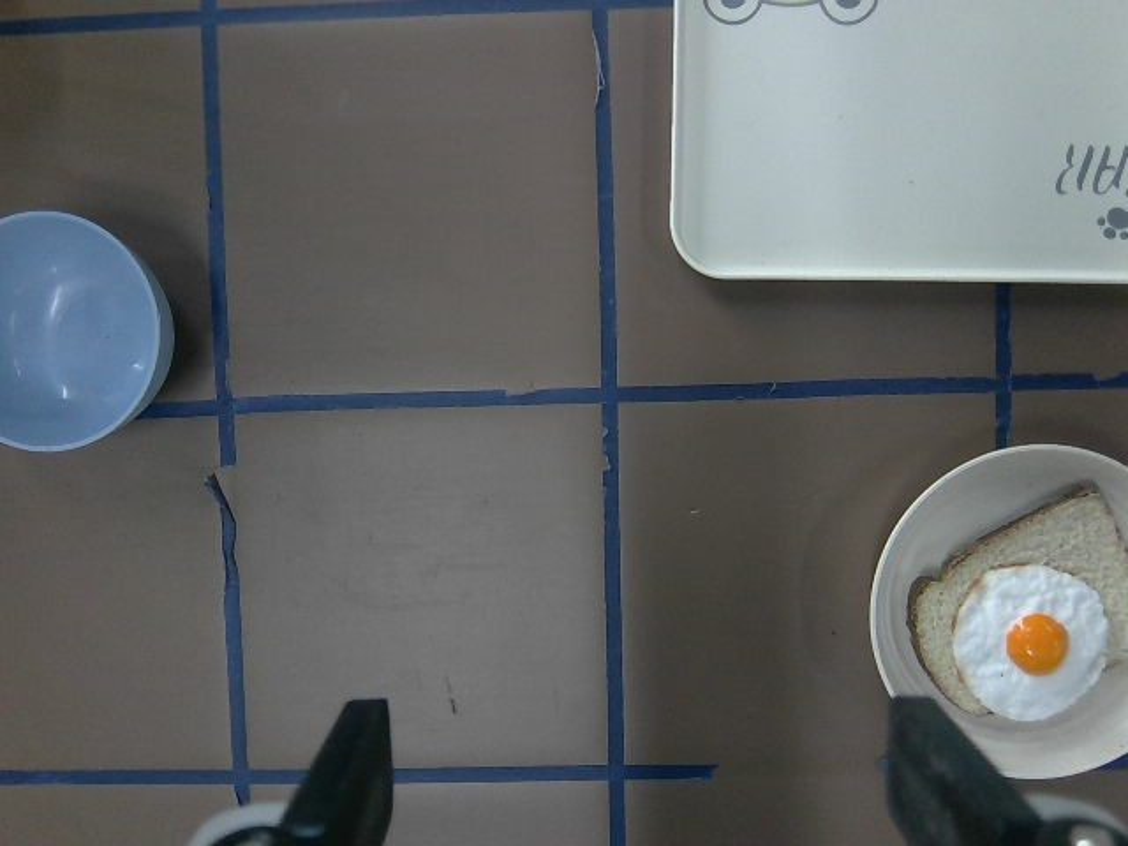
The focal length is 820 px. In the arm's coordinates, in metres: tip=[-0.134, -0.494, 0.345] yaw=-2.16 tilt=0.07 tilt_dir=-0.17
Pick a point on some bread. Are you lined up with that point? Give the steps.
Bread: at (1070, 536)
Going straight down, the gripper lands at: (605, 495)
Gap right in the image ≈ 0.275 m
Gap up in the image ≈ -0.022 m
Image right, in the arm's axes = (cos(yaw), sin(yaw)) = (cos(-2.16), sin(-2.16)) = (-0.556, -0.831)
Image up, in the arm's axes = (-sin(yaw), cos(yaw)) = (0.831, -0.556)
Move = gap right · image right + gap up · image up = 0.275 · (-0.556, -0.831) + (-0.022) · (0.831, -0.556) = (-0.171, -0.216) m
Target = tip + move = (-0.134, -0.494) + (-0.171, -0.216) = (-0.305, -0.710) m
Distance to move = √((-0.171)² + (-0.216)²) = 0.275 m
Lined up (within 0.02 m)? 0.275 ≥ 0.02, so no
